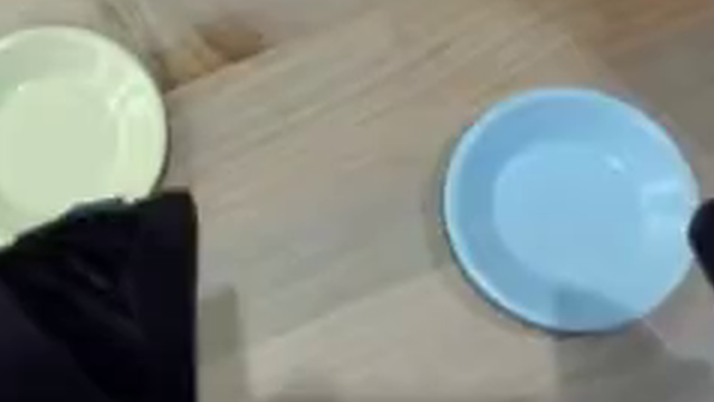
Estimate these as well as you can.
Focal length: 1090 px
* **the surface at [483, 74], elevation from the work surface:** 0 mm
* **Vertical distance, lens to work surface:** 355 mm
